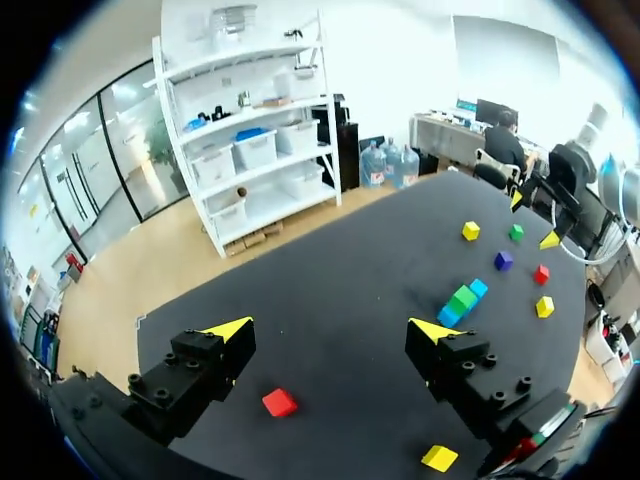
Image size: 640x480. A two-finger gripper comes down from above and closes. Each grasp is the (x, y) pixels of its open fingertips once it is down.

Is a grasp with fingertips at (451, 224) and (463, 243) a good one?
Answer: No

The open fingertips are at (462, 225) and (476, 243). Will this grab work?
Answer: Yes

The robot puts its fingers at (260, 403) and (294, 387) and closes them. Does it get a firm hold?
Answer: Yes

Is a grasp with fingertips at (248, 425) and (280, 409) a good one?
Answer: No

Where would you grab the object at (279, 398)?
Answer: [[266, 413], [298, 394]]

